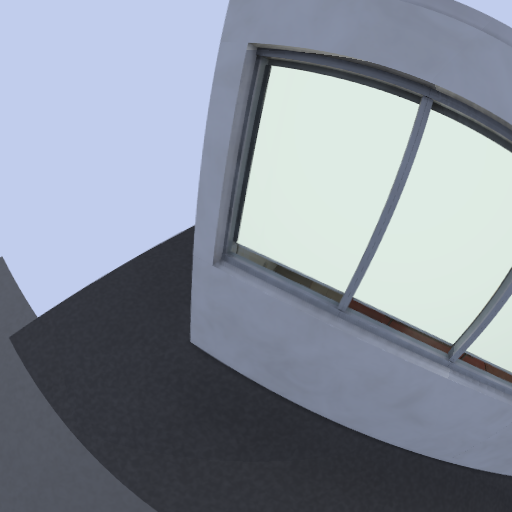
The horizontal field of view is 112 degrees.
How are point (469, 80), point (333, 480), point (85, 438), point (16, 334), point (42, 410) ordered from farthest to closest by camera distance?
1. point (42, 410)
2. point (16, 334)
3. point (333, 480)
4. point (85, 438)
5. point (469, 80)

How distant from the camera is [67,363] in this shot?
1.681m

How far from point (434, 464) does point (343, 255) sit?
2.129 m

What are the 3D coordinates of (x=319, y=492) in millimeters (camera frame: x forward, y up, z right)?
(1265, -1656, 445)

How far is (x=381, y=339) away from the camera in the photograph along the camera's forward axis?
1341 millimetres

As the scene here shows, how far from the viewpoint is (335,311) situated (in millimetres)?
1435

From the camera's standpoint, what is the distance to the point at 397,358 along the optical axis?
4.102 ft

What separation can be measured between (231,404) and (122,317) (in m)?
1.308

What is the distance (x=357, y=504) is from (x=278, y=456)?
2.424 feet

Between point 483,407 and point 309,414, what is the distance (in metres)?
1.344

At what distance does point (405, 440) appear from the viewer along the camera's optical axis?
4.900 feet

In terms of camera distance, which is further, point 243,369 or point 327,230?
point 243,369

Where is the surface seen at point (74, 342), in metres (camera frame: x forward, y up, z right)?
(1.865, -0.775, -1.625)

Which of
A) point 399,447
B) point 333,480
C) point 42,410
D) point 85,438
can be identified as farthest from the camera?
point 42,410

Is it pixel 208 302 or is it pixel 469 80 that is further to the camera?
pixel 208 302

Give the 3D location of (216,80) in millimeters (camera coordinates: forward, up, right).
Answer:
(1077, 862, -194)

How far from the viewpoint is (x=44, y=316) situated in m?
1.959

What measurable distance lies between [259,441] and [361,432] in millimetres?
848

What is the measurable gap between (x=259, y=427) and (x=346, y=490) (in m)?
0.851

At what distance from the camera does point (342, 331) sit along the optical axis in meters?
1.359

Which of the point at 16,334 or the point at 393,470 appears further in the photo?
the point at 16,334

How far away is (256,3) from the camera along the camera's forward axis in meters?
0.799

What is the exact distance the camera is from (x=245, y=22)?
0.870 meters
